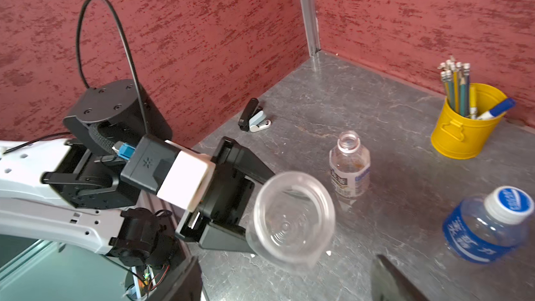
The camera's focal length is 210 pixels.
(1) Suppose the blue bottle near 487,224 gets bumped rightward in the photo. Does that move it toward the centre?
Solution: no
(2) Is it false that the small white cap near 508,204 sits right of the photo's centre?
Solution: no
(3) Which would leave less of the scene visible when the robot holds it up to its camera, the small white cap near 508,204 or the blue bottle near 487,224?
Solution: the blue bottle
